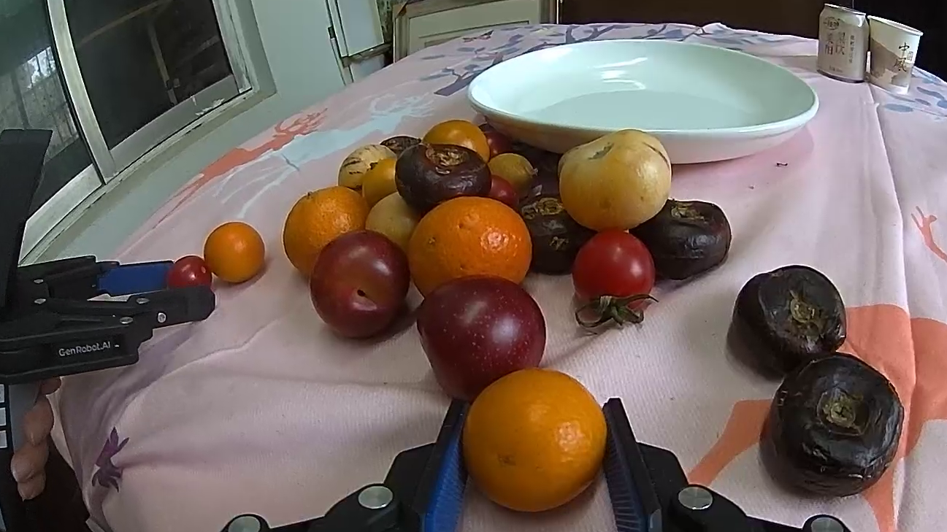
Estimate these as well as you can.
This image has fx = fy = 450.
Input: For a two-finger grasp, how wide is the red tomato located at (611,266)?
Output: roughly 28 mm
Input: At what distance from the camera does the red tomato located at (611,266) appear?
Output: roughly 152 mm
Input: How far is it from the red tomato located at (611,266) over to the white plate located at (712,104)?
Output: roughly 245 mm
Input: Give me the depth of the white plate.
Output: roughly 314 mm
